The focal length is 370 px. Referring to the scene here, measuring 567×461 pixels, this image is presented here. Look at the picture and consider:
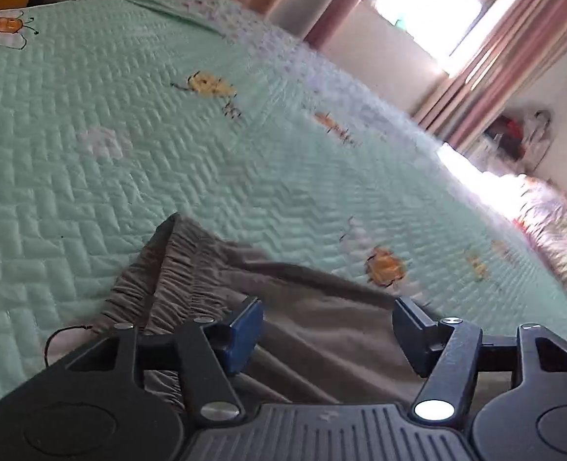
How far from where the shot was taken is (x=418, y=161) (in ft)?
3.164

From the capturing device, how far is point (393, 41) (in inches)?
84.36

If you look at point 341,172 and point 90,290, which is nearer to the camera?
point 90,290

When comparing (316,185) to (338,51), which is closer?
(316,185)

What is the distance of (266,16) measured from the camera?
1.896 m

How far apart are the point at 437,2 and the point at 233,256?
311.8 cm

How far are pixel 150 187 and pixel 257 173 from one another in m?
0.146

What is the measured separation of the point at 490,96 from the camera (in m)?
2.120

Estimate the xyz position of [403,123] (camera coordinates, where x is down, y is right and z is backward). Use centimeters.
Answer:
(-42.1, 46.3, -133.8)

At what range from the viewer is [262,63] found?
778 millimetres

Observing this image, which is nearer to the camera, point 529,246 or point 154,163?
point 154,163

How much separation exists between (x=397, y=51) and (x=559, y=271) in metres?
1.785

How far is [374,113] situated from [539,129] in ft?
6.168

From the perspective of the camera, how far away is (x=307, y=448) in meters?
0.054

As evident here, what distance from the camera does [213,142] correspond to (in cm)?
40.1

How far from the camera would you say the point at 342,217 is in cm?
44.2

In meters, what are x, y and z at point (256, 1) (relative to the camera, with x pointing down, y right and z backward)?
(-1.351, -0.197, -1.874)
